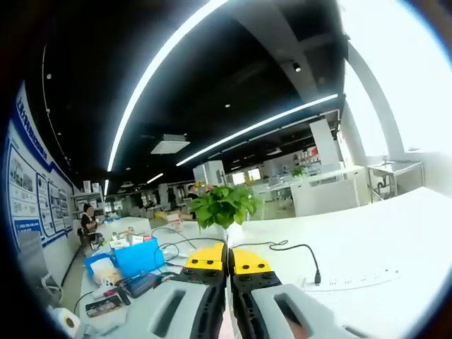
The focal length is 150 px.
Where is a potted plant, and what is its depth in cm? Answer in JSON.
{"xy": [224, 205], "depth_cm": 70.7}
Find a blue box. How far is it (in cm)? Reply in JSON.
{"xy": [138, 256], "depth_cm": 45.1}
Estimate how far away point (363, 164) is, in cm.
300.9
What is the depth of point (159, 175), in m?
5.23
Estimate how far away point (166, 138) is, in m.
3.44
